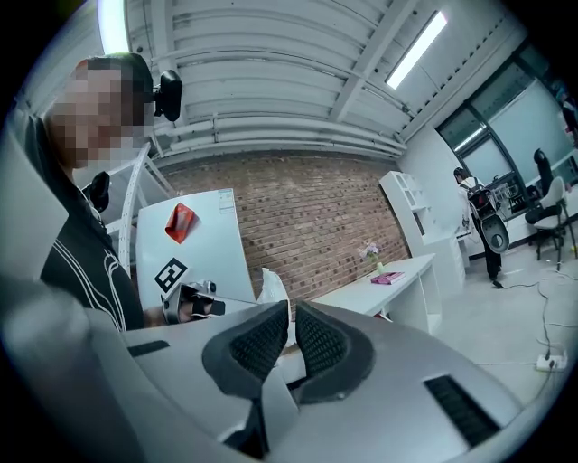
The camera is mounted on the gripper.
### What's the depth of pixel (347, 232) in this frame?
153.9 centimeters

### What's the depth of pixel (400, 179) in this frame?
176.9 centimeters

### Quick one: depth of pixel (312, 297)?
121.0 centimeters

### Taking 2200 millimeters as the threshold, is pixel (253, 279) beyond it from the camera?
No

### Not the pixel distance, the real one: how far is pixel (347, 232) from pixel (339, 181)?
76.6 centimeters

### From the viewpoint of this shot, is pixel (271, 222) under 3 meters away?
Yes

